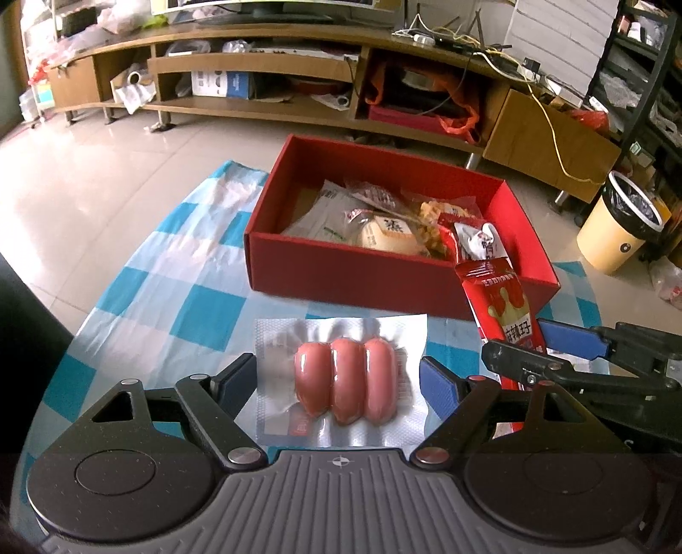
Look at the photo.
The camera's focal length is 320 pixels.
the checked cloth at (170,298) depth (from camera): 26.5 cm.
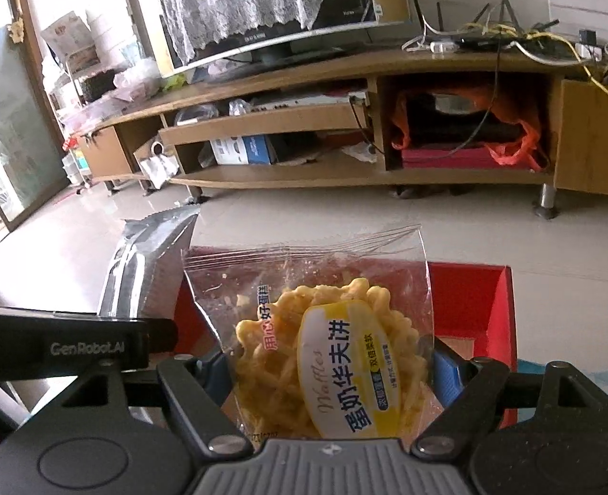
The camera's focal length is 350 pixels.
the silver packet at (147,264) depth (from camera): 18.9 cm.
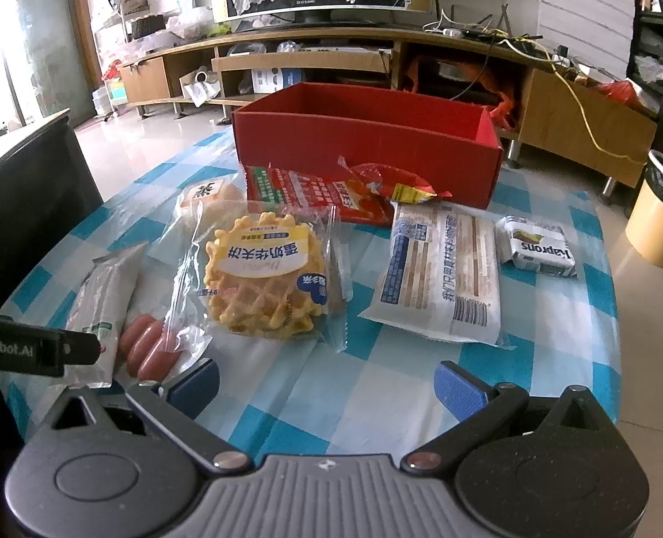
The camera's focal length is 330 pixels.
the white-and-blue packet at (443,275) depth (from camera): 22.2 cm.
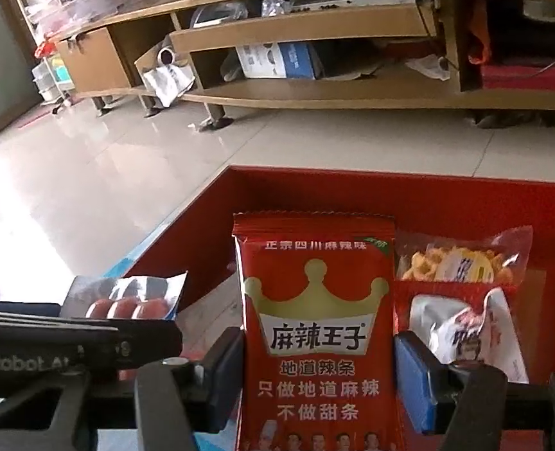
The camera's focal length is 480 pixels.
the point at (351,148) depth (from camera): 102.7 cm.
